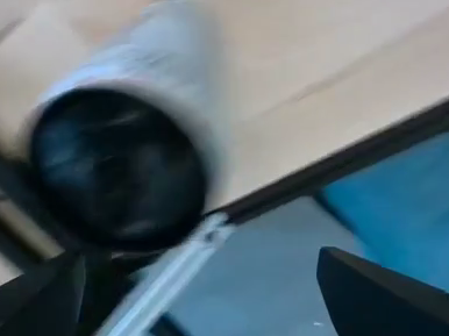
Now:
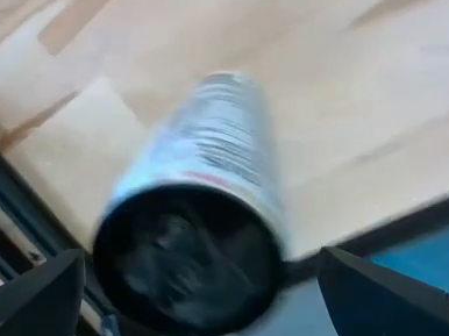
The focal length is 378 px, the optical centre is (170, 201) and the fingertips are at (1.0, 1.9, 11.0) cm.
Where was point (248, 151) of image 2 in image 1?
[181, 57]
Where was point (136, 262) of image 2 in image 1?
[68, 174]
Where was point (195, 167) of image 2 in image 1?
[120, 69]
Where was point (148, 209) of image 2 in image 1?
[73, 117]
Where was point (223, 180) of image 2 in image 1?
[148, 80]
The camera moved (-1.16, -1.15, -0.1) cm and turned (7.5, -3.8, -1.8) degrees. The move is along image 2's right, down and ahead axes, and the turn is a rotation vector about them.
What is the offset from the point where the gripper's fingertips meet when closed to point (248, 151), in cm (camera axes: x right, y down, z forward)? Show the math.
Match in image 1: (181, 57)
Lens distortion: small
Corrected for the turn = (181, 57) rotated by (-7.5, 3.8, 1.8) degrees = (209, 112)
Shift in x = 209 - 248 = -39 px
Pixels from centre = 209 - 170 = 39 px
Depth = (focal length * move right - pixels from centre * move ahead) / shift = (378 * (-1.16) - 39 * (-0.1)) / (-39) = (-438.48 - (-3.9)) / (-39) = -434.58 / (-39) = 11.1 cm
Right of the camera = (x - centre x) * depth / focal length = (248 - 170) * 11.1 / 378 = 2.3 cm
Down from the camera = (y - centre y) * depth / focal length = (151 - 201) * 11.1 / 378 = -1.5 cm
Offset = (right, down, depth) - fingertips = (2.3, -1.5, 11.1) - (1.0, 1.9, 11.0) = (1.3, -3.4, 0.1) cm
Between the fingers? no
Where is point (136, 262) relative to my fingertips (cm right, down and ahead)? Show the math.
Match in image 1: (68, 174)
Lens distortion: small
Corrected for the turn = (68, 174) rotated by (-7.5, 3.8, 1.8) degrees = (95, 221)
Shift in x = 95 - 136 = -41 px
Pixels from centre = 95 - 170 = -75 px
Depth = (focal length * move right - pixels from centre * move ahead) / shift = (378 * (-1.16) - (-75) * (-0.1)) / (-41) = (-438.48 - 7.5) / (-41) = -445.98 / (-41) = 10.9 cm
Right of the camera = (x - centre x) * depth / focal length = (136 - 170) * 10.9 / 378 = -1.0 cm
Down from the camera = (y - centre y) * depth / focal length = (262 - 201) * 10.9 / 378 = 1.8 cm
Offset = (right, down, depth) - fingertips = (-1.0, 1.8, 10.9) - (1.0, 1.9, 11.0) = (-2.0, -0.1, -0.1) cm
Between the fingers? yes
